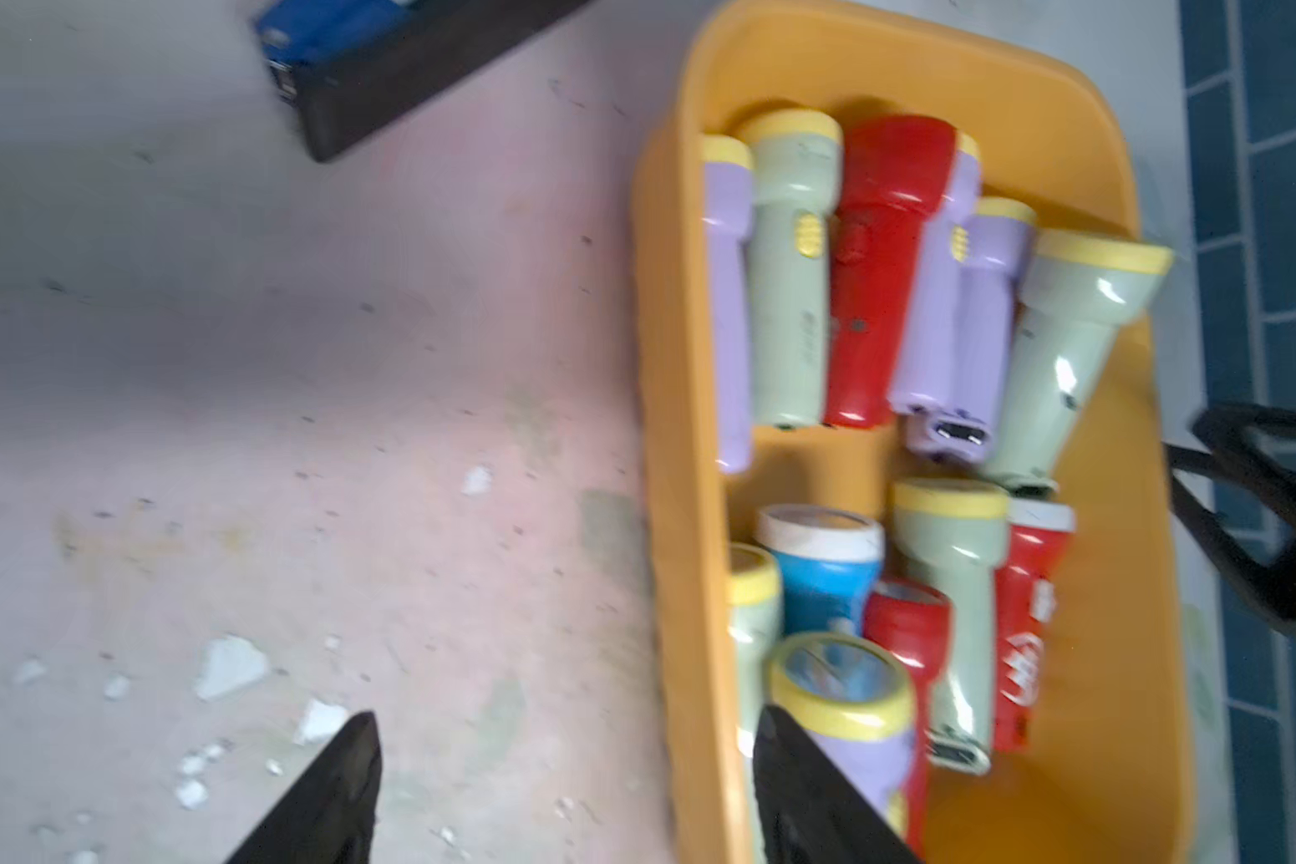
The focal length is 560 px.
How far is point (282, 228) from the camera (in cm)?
20.2
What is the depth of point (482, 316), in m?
0.226
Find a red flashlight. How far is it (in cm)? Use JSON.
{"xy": [1039, 520], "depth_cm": 26.6}
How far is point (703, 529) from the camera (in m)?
0.172
